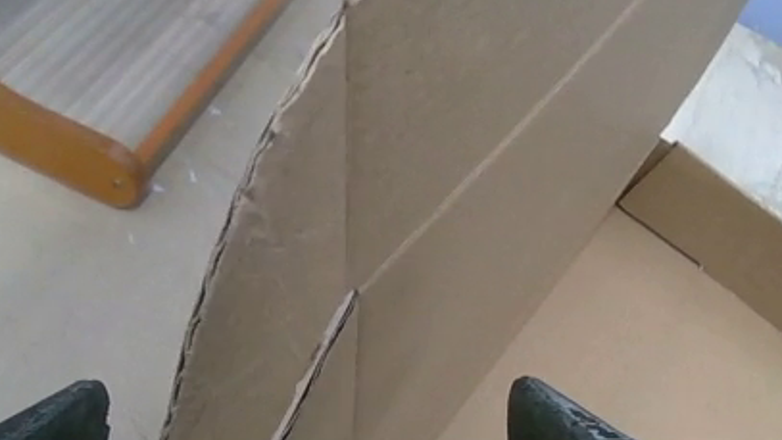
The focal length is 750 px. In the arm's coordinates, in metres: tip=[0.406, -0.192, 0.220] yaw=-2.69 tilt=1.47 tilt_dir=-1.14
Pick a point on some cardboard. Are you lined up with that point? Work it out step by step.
Cardboard: at (417, 244)
Going straight down, the gripper lands at: (306, 400)
Gap right in the picture: about 0.015 m
Gap up in the picture: about 0.019 m
Picture right, in the arm's axes = (cos(yaw), sin(yaw)) = (cos(-2.69), sin(-2.69)) = (-0.900, -0.436)
Picture up, in the arm's axes = (-sin(yaw), cos(yaw)) = (0.436, -0.900)
Move = gap right * picture right + gap up * picture up = 0.015 * (-0.900, -0.436) + 0.019 * (0.436, -0.900) = (-0.005, -0.024) m
Goal = tip + move = (0.406, -0.192) + (-0.005, -0.024) = (0.401, -0.216) m
Distance to move = sqrt((-0.005)^2 + (-0.024)^2) = 0.025 m
Lined up (within 0.02 m)? 0.025 >= 0.02, so no
